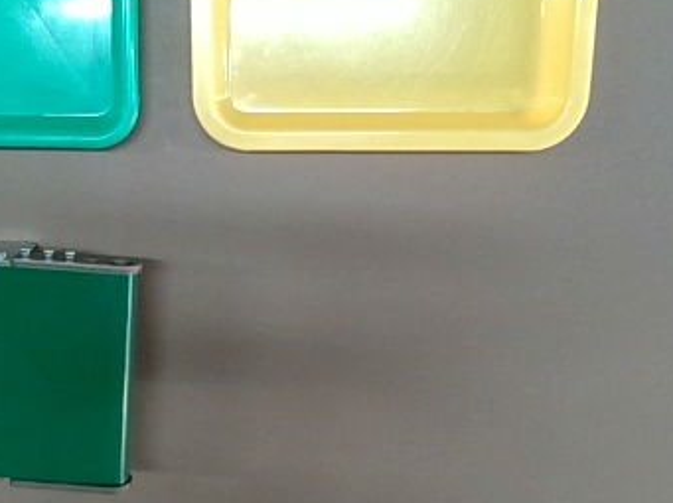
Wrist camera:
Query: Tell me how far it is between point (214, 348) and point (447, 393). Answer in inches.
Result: 7.0 inches.
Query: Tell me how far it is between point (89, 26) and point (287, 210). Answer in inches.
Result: 7.4 inches.
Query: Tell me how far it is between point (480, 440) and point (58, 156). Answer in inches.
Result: 15.0 inches.
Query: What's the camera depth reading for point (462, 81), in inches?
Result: 21.5 inches.
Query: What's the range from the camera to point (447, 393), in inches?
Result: 23.1 inches.
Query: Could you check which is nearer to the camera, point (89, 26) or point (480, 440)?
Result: Point (89, 26).
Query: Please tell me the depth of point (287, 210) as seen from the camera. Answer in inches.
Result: 21.6 inches.
